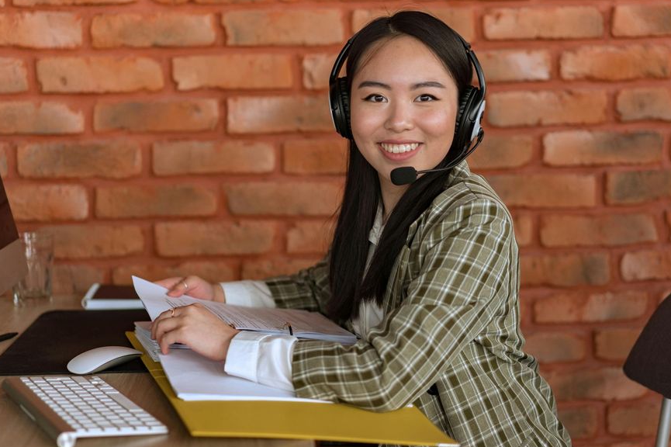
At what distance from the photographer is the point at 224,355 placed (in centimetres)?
108

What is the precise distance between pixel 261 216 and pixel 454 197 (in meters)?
0.71

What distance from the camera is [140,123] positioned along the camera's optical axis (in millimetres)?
1820

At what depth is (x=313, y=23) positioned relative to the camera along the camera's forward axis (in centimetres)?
179

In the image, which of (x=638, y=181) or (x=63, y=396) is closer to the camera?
(x=63, y=396)

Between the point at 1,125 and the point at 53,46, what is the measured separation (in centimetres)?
21

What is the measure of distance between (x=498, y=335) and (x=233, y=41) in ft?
3.00

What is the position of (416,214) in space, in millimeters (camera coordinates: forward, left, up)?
(1297, -124, 14)

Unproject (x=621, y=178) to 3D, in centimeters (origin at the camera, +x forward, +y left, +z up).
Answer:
(187, -63, 10)

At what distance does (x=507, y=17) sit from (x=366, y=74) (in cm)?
63

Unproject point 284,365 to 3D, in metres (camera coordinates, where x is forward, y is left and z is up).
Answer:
(1.05, 0.06, -0.18)

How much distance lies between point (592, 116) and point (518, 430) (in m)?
0.91

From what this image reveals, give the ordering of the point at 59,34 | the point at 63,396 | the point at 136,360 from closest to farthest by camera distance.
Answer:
the point at 63,396 → the point at 136,360 → the point at 59,34

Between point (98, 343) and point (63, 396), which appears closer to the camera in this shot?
point (63, 396)

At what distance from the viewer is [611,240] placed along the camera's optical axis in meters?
1.89

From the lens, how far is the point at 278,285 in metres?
1.58

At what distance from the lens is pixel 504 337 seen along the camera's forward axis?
124 cm

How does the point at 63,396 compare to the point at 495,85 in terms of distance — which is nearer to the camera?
the point at 63,396

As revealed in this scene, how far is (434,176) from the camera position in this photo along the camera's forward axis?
4.39 ft

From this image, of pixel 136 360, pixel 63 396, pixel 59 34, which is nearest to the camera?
pixel 63 396

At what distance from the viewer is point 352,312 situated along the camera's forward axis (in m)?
1.40

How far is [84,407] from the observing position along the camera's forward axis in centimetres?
97

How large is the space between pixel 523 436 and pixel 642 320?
33.8 inches
